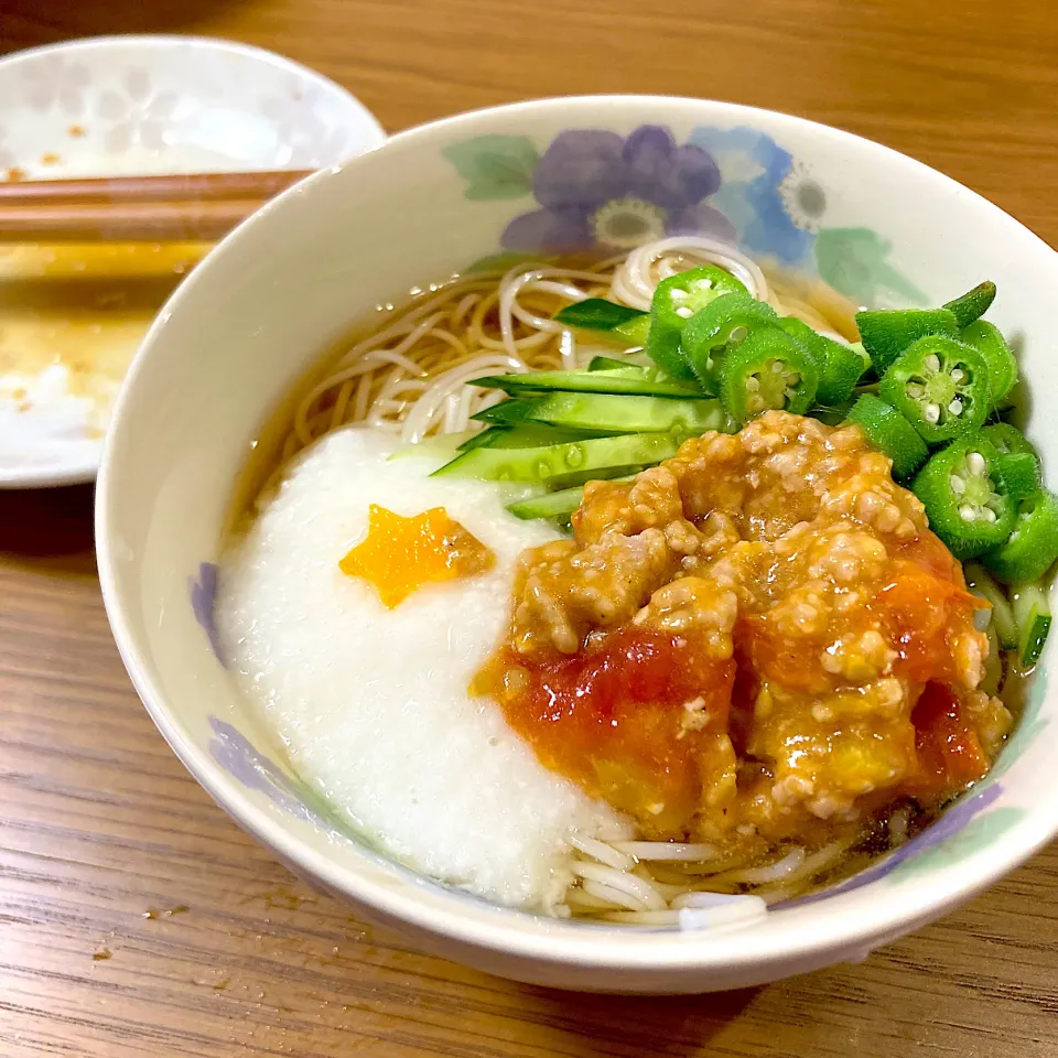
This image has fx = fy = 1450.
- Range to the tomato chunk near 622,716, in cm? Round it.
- roughly 22 centimeters
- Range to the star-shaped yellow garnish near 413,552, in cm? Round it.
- roughly 25 centimeters
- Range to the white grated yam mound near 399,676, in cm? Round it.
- roughly 24 centimeters
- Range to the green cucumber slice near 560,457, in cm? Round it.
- roughly 27 centimeters
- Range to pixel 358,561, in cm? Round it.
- roughly 25 centimeters
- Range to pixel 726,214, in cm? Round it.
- roughly 29 centimeters
